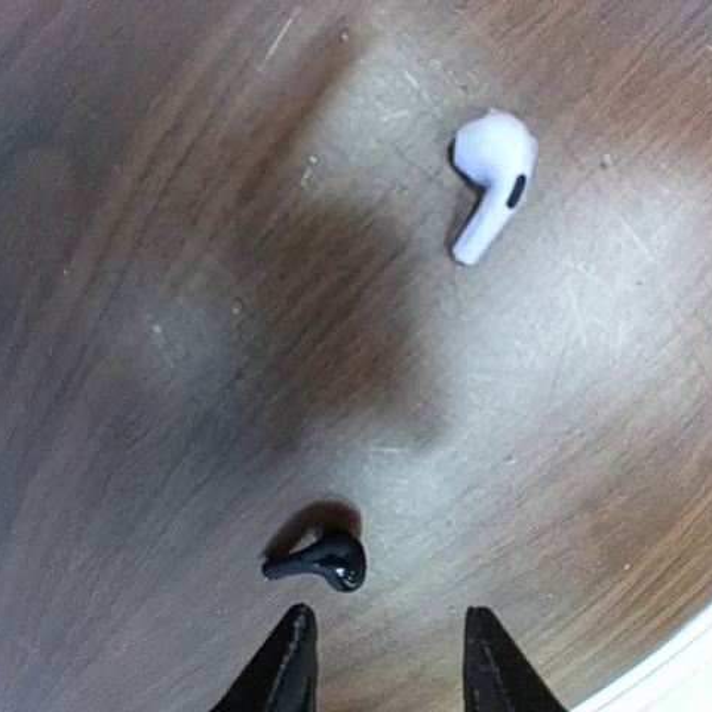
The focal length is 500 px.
- Sweeping your eyes left to right across the picture, which one do you see second, the black earbud located at (321, 564) or the white earbud located at (494, 184)?
- the white earbud
- If the frame were rotated by two half-turns, where would the black earbud located at (321, 564) sit relative to the white earbud located at (494, 184), left or right?
- left
